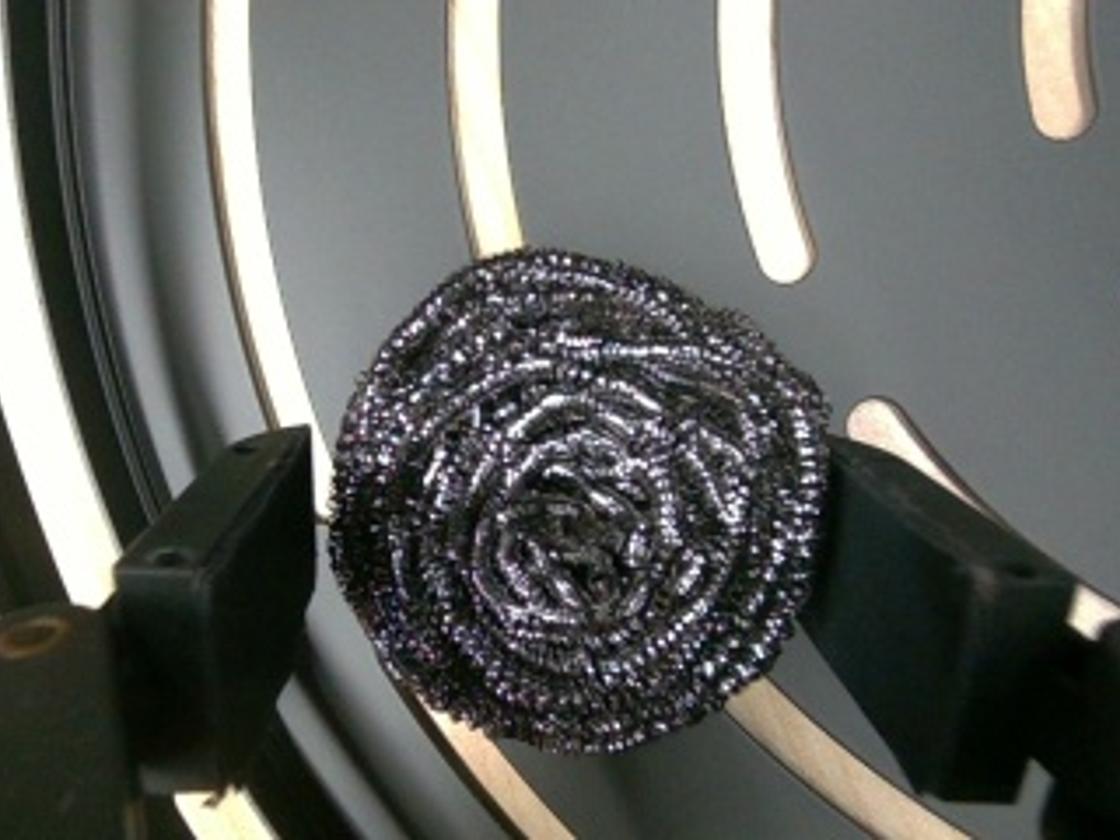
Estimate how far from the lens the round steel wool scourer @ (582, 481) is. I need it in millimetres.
roughly 69 mm

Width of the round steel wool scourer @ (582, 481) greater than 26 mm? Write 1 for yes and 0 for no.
1

